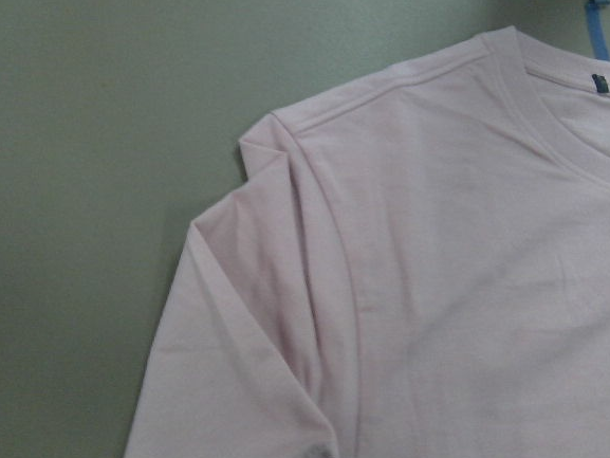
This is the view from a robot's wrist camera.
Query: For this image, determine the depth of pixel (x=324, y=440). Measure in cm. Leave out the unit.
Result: 19.0
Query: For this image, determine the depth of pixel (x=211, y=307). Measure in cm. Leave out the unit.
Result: 20.4
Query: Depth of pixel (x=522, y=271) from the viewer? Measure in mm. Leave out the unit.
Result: 238
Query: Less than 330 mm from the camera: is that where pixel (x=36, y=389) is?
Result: yes
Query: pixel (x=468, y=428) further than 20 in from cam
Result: no
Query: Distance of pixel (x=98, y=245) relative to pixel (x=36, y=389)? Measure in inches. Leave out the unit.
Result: 2.3
